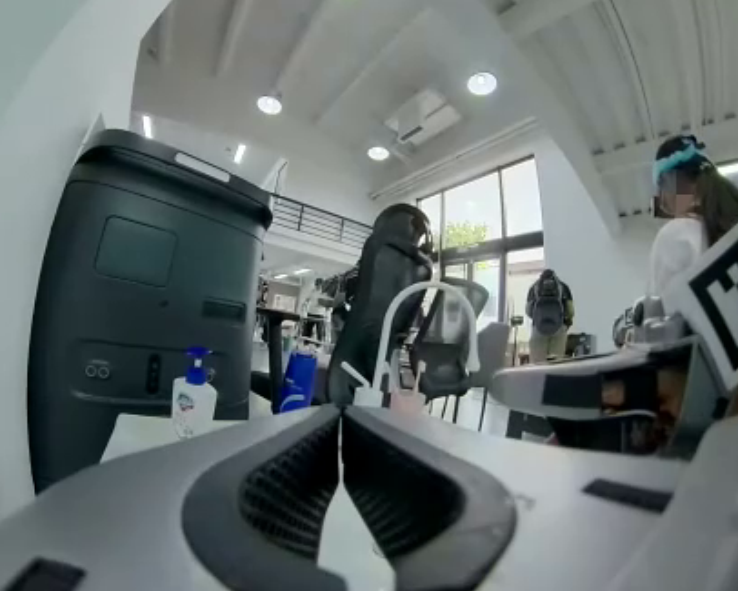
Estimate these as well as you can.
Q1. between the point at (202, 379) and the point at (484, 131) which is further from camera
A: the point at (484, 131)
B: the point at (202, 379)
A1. A

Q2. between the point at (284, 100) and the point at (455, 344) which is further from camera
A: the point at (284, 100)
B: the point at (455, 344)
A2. A

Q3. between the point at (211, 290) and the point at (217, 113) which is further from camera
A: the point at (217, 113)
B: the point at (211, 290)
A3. A

